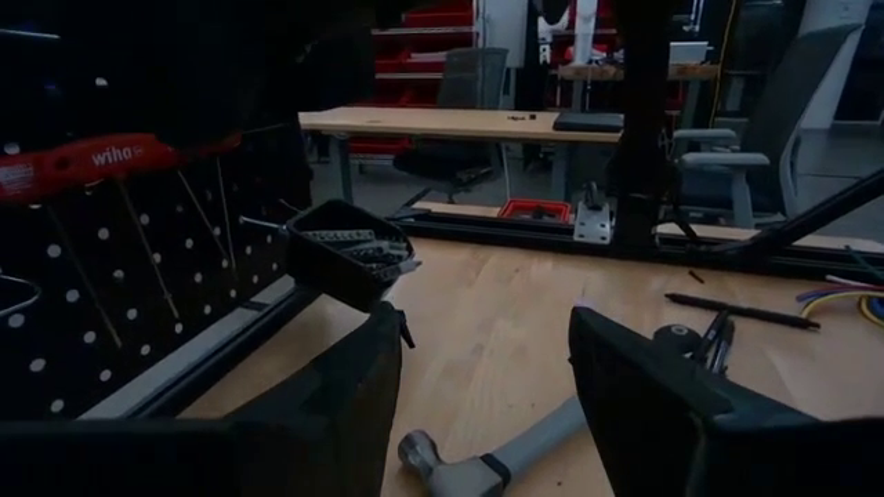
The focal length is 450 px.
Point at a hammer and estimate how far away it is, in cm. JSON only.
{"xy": [477, 476], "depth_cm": 27.9}
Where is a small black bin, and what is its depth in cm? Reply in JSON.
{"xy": [323, 269], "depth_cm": 41.8}
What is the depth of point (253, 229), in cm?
44.8
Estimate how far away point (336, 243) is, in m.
0.44
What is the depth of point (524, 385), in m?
0.39
